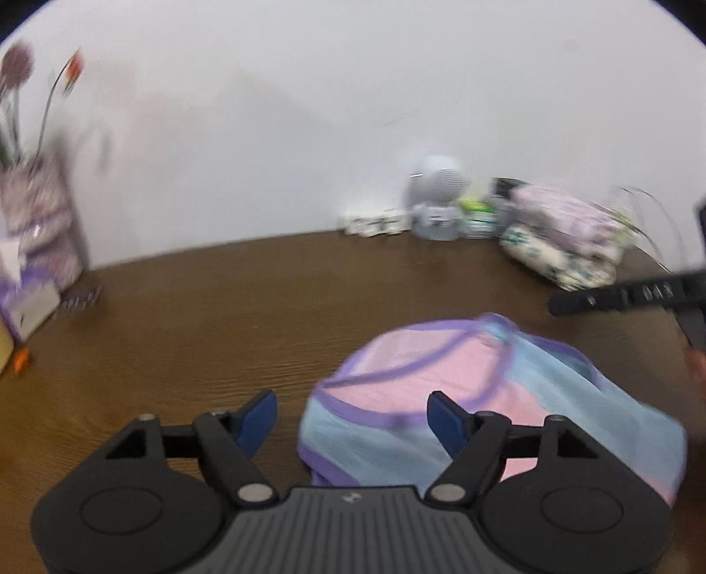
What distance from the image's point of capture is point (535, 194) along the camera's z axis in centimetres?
39.1

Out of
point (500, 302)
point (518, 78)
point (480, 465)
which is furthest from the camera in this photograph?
point (518, 78)

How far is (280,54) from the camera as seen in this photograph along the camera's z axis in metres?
0.364

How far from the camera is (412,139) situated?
478 millimetres

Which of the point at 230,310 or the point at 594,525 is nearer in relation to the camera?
the point at 594,525

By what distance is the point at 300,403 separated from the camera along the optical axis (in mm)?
253

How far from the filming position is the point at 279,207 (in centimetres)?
51.5

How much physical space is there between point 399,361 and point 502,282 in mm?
222

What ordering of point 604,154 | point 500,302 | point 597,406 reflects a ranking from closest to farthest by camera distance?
point 597,406, point 500,302, point 604,154

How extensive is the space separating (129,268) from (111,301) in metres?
0.107

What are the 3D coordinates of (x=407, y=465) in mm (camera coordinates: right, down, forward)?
(37, 97, 203)

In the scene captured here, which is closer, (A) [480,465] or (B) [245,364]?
(A) [480,465]

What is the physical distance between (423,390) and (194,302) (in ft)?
0.941

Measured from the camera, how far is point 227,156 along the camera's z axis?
448 millimetres

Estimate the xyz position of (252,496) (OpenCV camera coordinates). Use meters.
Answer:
(-0.021, 0.038, 0.060)

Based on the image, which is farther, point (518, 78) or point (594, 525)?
point (518, 78)

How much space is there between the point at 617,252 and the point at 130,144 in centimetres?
78.6

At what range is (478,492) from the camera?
0.208ft

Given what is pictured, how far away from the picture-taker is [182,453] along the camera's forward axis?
8.2 cm

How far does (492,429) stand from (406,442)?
0.138 m

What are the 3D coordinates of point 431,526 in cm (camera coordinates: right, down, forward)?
(1.5, 3.9, 5.2)

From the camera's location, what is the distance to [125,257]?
1.636 ft

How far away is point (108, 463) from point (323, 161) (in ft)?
1.679
